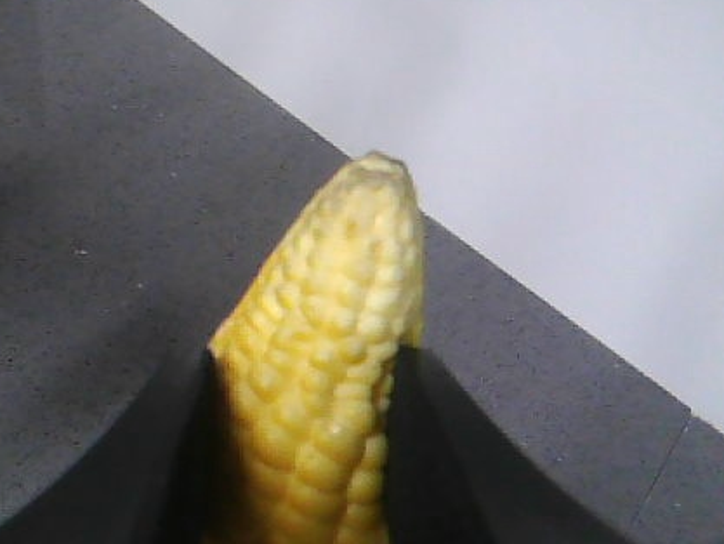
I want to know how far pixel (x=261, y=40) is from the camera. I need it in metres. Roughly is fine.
Approximately 0.81 metres
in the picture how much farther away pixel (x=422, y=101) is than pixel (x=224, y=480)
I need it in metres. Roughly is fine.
Approximately 0.62 metres
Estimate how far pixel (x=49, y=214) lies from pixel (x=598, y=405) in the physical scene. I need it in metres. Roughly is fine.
Approximately 0.46 metres
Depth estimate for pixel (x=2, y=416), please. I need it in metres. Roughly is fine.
Approximately 0.56 metres
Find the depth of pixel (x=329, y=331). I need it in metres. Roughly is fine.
Approximately 0.11 metres
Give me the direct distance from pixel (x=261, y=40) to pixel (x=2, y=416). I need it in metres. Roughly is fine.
Approximately 0.42 metres
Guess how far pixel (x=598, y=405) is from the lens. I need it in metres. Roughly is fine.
Approximately 0.71 metres
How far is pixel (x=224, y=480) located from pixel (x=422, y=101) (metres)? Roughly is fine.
Approximately 0.65 metres
